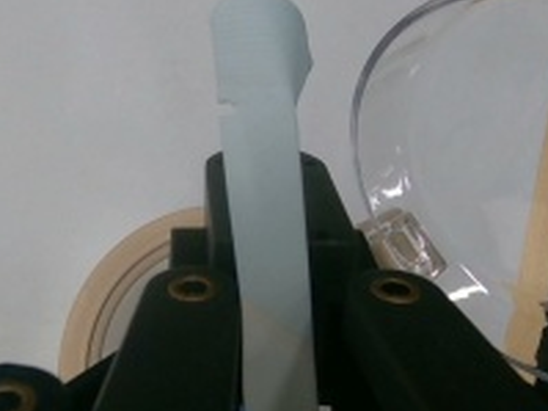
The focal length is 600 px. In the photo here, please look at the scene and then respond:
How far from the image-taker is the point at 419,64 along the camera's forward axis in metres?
0.11

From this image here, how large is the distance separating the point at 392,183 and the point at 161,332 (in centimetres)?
7.9

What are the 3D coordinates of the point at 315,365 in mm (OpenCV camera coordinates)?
(6, 22, 84)

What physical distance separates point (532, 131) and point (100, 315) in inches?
9.14

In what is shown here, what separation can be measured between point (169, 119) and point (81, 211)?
0.173ft

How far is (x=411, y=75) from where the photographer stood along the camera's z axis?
115 millimetres

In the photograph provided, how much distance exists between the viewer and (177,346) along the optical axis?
0.07 metres

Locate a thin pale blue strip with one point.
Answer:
(262, 89)

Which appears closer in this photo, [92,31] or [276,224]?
[276,224]

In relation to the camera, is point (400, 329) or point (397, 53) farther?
point (397, 53)

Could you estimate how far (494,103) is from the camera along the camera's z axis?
290mm

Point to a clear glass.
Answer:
(488, 158)

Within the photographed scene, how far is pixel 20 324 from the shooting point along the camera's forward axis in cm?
21.7

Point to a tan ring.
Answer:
(111,282)

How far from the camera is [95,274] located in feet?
0.46

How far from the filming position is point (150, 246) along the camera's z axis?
14.4cm

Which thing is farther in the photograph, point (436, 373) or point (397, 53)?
point (397, 53)

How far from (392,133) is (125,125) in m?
0.15

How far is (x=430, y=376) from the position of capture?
0.06 metres

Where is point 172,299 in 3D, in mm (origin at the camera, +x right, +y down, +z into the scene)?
(-13, 12, 77)
